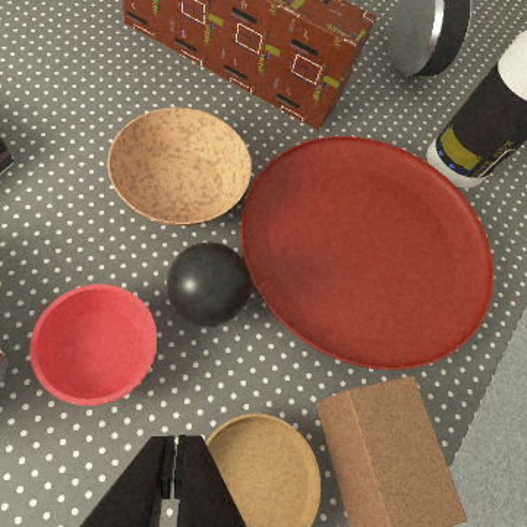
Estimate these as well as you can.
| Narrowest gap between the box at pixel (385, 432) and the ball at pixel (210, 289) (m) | 0.076 m |
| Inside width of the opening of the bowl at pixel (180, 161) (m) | 0.102 m |
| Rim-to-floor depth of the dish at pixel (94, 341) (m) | 0.022 m |
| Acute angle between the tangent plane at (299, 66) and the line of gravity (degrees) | 0° |
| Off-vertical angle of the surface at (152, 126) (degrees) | 27° |
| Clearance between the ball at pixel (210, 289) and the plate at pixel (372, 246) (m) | 0.008 m |
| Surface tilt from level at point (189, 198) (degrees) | 0° |
